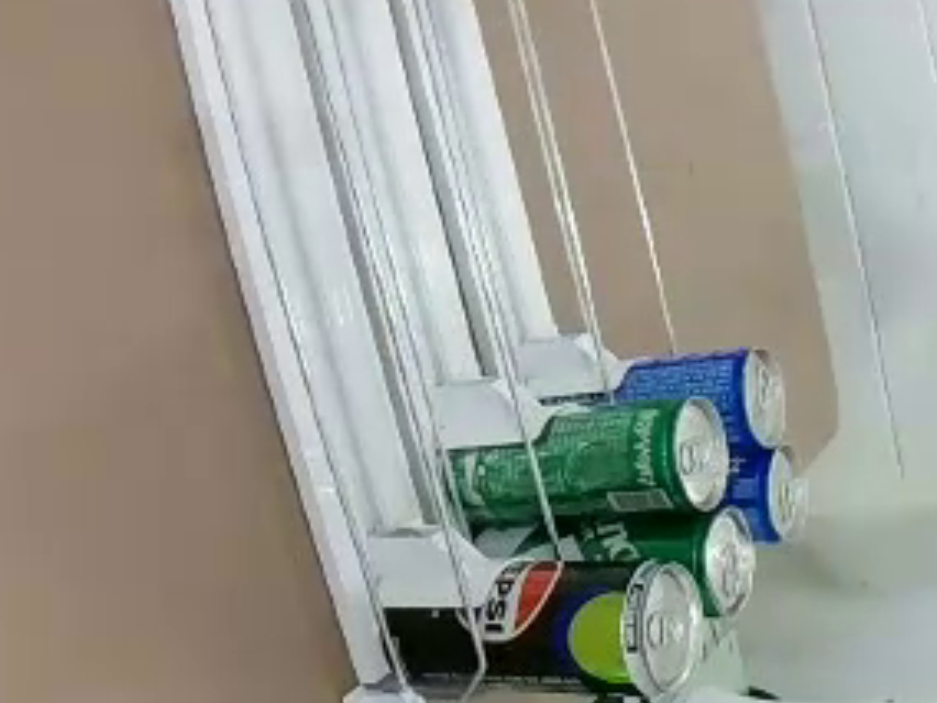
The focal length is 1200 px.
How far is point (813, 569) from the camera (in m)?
2.188
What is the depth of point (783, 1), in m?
1.908
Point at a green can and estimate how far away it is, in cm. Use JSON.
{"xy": [621, 457], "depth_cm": 51.6}
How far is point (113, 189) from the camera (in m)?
0.423
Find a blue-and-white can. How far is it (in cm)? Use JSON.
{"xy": [740, 377], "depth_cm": 57.5}
